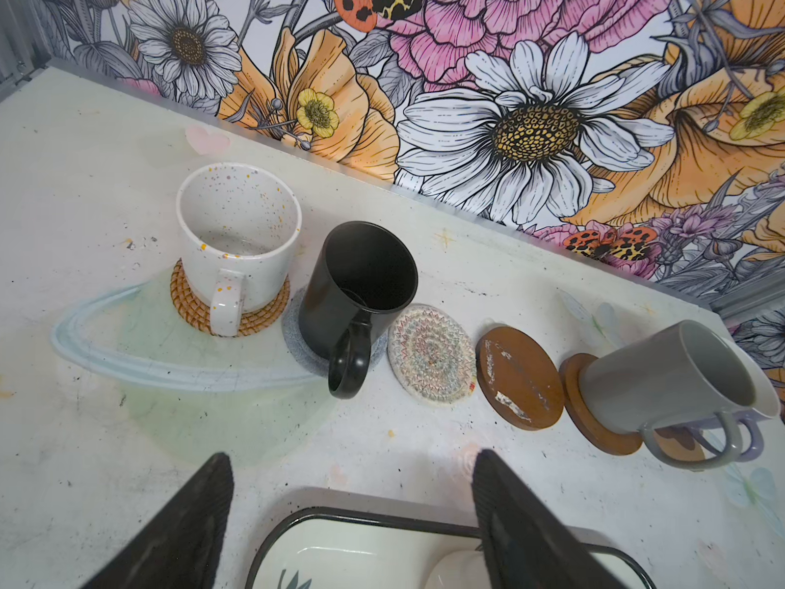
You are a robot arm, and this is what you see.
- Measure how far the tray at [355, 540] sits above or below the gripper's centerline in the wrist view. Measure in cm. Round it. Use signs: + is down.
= 18
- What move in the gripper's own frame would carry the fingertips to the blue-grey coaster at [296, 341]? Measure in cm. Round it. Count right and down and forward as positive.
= -5, 10, 19
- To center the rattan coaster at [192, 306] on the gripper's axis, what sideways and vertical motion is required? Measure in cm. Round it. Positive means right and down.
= -14, 6
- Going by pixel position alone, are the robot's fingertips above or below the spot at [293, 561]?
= above
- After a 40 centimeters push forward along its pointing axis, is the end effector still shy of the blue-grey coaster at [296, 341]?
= no
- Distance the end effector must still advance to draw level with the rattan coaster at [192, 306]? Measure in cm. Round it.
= 19
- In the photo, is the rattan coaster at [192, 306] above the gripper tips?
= yes
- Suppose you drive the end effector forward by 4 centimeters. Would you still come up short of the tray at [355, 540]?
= yes
